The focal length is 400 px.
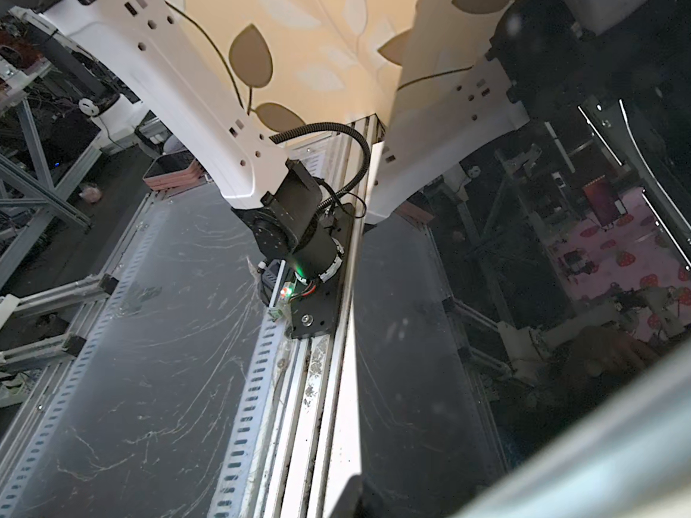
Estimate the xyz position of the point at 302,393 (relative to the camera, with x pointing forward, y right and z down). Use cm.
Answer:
(45.9, -4.3, 14.1)

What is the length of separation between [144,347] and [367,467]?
1.412 feet

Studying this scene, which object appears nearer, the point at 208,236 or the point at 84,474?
the point at 84,474

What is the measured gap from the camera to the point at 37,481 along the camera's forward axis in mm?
602

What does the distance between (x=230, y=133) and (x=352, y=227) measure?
0.226 m

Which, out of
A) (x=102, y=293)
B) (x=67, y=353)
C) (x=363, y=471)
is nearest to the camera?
(x=363, y=471)

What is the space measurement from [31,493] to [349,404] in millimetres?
462

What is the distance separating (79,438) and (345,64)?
2.101 ft

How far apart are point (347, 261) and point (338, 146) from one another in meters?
0.257

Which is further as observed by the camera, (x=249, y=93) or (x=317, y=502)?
(x=249, y=93)

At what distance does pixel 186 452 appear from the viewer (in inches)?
19.42

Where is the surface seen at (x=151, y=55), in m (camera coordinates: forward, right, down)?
(0.333, -0.140, -0.143)

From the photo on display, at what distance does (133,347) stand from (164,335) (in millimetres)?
58

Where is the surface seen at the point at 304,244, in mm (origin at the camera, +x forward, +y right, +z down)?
(491, -42, -16)

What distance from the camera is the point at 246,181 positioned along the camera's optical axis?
408mm

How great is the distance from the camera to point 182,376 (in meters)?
0.575

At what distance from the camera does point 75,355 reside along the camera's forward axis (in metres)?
0.743

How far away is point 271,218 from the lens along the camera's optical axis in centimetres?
43.7

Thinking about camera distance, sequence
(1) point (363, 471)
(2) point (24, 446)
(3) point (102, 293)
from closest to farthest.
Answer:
(1) point (363, 471), (2) point (24, 446), (3) point (102, 293)

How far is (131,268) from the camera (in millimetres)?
836

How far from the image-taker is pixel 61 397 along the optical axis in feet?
2.281

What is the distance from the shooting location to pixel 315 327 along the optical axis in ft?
1.612

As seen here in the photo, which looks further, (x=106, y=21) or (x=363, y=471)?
(x=363, y=471)
